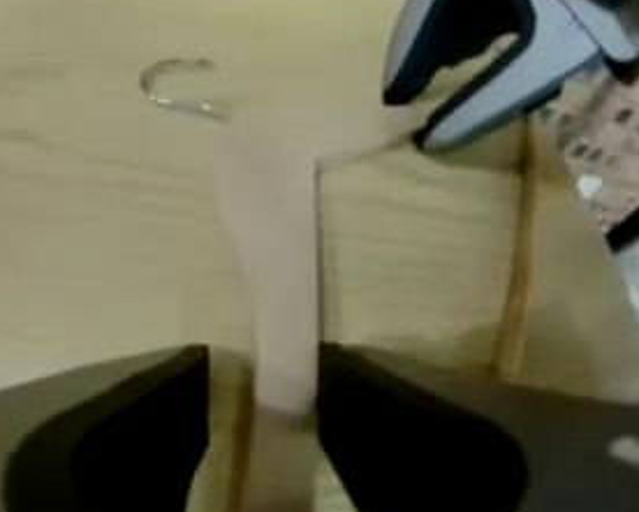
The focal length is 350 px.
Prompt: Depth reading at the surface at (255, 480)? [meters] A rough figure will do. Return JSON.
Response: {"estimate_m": 0.10}

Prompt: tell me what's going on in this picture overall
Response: a gripper with dark fingers is reaching over a light wooden surface, with a pale flat piece lying between them that has a metal hook at its upper left. another grey and black gripper or clamp-like tool comes in from the upper right, near the piece's other side. the picture is a bit blurry, and there's something patterned at the right edge.

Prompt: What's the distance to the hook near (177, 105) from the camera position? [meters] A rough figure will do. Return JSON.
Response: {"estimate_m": 0.16}

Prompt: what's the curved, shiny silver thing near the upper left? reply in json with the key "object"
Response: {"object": "hook"}

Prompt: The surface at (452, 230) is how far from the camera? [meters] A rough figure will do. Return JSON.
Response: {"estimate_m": 0.17}

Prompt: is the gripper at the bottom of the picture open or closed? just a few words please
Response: partly open

